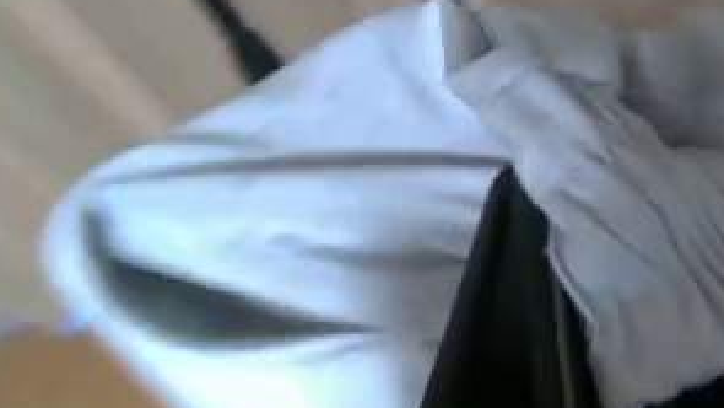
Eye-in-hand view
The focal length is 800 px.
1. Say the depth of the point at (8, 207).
1.29 m.
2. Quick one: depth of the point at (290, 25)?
0.95 m.
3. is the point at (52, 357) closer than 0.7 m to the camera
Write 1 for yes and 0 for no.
0
